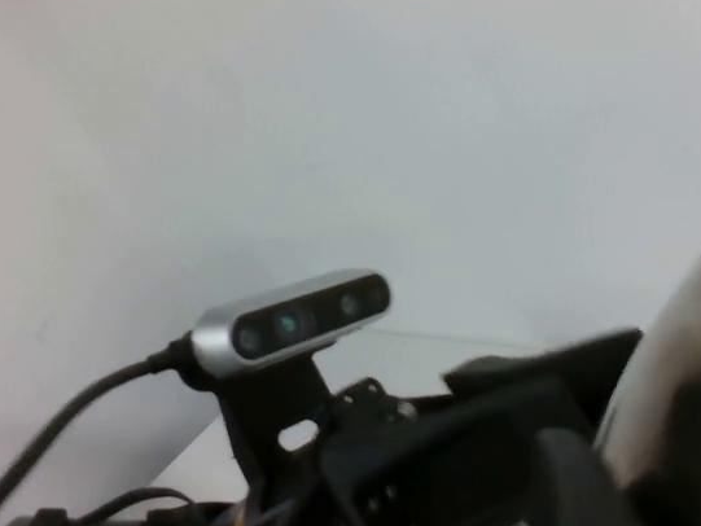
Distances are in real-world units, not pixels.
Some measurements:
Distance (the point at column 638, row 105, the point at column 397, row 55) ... 0.210 metres.
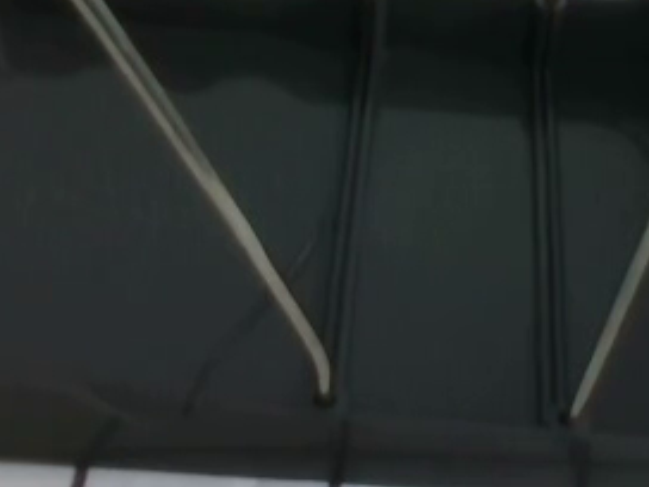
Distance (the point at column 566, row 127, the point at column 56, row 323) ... 0.135 metres.
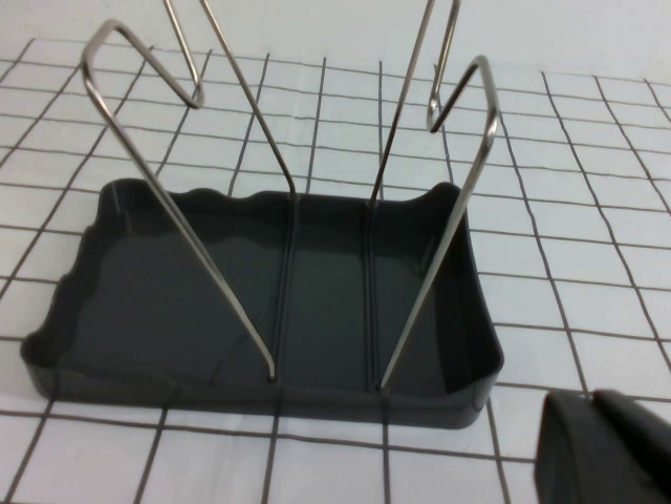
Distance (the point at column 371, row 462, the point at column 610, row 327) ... 0.162 metres.
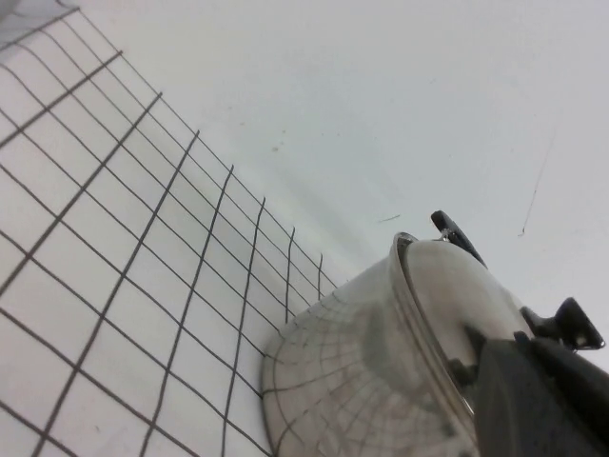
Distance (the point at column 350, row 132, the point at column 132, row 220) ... 0.274 metres.
